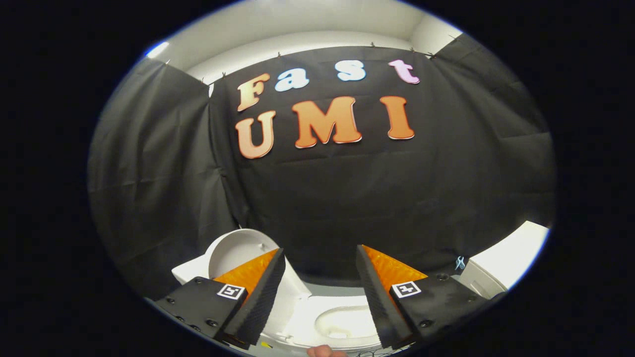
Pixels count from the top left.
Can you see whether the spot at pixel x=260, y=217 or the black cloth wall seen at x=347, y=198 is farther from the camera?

The spot at pixel x=260, y=217

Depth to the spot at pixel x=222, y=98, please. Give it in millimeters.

About 1056 millimeters

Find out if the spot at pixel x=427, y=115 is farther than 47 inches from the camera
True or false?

False

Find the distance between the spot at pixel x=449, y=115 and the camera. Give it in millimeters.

About 723 millimeters

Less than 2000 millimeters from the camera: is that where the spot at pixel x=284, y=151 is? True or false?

True

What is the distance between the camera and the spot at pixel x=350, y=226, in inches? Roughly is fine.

About 35 inches

